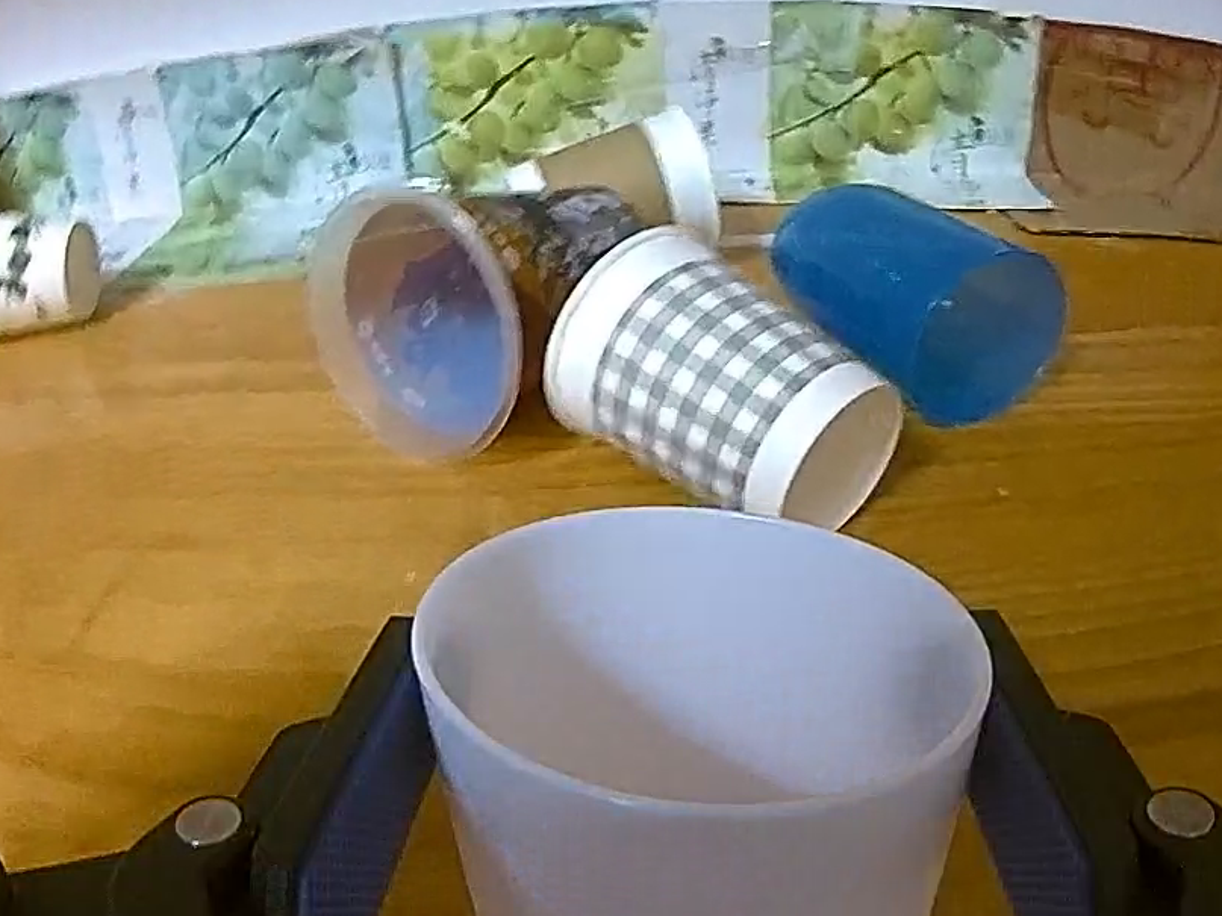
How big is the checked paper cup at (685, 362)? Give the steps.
True span ~ 10.2 cm
Edge pixels: (572, 296), (882, 476)
Apparent span = sqrt((882 - 572)**2 + (476 - 296)**2) = 358 px
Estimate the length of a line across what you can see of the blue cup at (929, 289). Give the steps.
True span ~ 10.6 cm
Edge pixels: (821, 193), (1033, 382)
Apparent span = sqrt((1033 - 821)**2 + (382 - 193)**2) = 284 px
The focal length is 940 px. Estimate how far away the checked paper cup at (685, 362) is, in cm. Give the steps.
Depth = focal length * true span / apparent span = 940 * 10.2 / 358 = 26.8 cm
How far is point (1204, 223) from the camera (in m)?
0.478
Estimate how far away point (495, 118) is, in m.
0.508
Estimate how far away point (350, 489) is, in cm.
28.7
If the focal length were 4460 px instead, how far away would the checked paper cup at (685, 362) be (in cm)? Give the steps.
Depth = focal length * true span / apparent span = 4460 * 10.2 / 358 = 127.1 cm
